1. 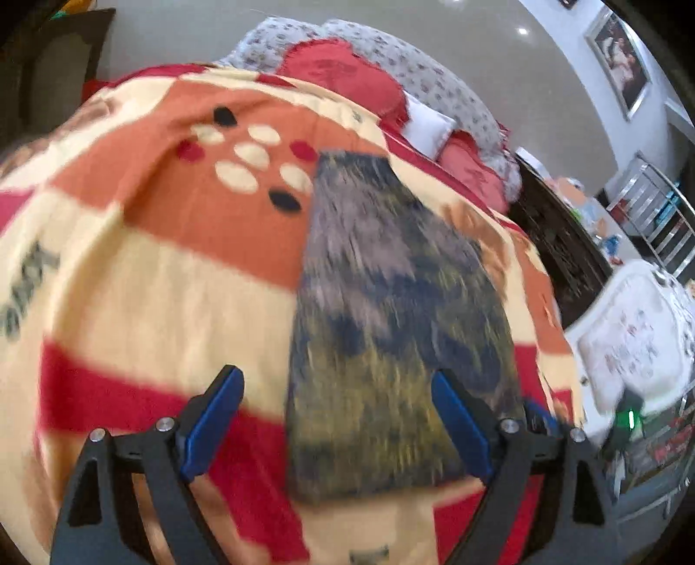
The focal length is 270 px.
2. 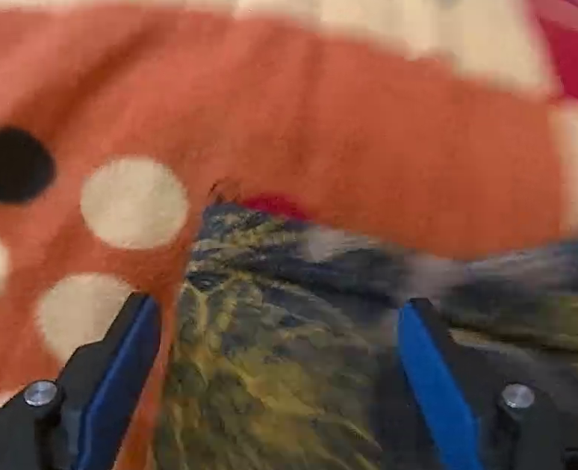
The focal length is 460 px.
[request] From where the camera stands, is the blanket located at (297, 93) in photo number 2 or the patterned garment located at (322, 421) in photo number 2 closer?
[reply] The patterned garment
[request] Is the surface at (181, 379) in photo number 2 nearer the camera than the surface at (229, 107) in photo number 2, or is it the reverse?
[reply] The surface at (181, 379) in photo number 2
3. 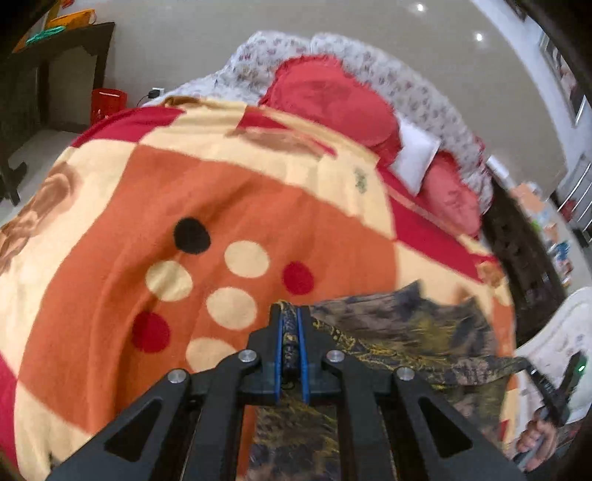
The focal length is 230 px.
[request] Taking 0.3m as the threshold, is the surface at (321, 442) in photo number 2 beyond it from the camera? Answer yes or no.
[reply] No
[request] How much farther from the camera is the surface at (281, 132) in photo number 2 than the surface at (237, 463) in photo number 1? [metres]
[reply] 0.049m
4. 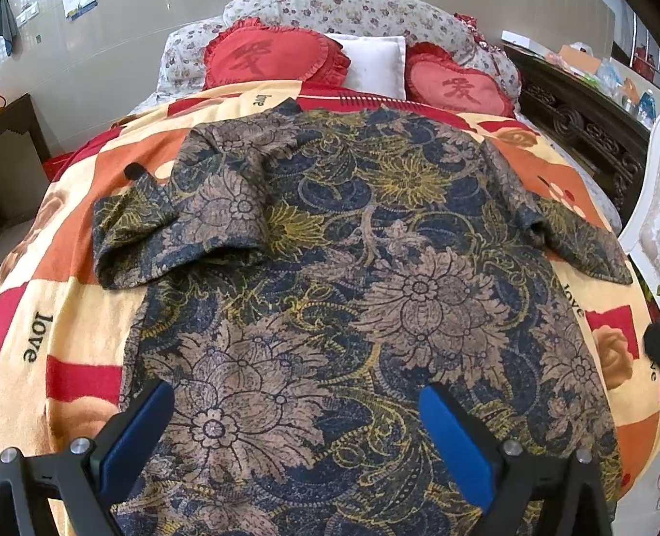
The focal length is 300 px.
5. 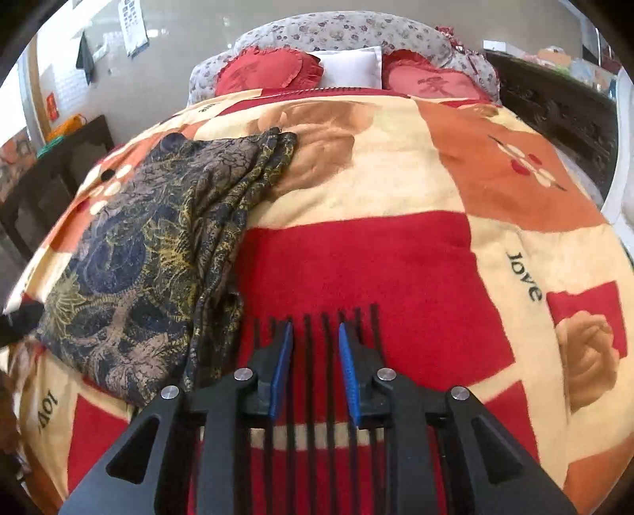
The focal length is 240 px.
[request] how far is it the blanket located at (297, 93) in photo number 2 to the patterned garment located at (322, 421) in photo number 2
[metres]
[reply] Roughly 0.103m
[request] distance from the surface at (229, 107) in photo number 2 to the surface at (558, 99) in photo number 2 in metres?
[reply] Roughly 0.135m
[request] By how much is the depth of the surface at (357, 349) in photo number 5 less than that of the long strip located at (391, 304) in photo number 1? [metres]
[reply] 0.075m
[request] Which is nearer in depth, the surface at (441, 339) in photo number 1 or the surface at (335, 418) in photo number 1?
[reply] The surface at (335, 418) in photo number 1
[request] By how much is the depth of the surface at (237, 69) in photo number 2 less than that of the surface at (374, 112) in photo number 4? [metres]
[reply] 0.230m
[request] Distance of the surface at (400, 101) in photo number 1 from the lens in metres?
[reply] Roughly 0.592m
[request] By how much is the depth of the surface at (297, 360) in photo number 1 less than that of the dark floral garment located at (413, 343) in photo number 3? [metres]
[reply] 0.070m
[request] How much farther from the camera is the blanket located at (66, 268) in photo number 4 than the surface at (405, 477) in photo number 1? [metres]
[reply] 0.106m
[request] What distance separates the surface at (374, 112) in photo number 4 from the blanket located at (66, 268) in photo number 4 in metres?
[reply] Roughly 0.433m
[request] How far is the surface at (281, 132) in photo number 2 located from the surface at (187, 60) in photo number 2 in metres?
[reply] Roughly 0.047m
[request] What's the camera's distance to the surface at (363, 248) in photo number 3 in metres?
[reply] Roughly 0.218m
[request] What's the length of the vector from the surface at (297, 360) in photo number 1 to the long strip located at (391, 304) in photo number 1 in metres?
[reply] Roughly 0.073m
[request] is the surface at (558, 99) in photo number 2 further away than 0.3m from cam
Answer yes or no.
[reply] No
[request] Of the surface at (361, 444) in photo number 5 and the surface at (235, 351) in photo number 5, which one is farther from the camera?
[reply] The surface at (235, 351) in photo number 5
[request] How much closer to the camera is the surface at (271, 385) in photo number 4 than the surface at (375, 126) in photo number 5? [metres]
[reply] 0.036m
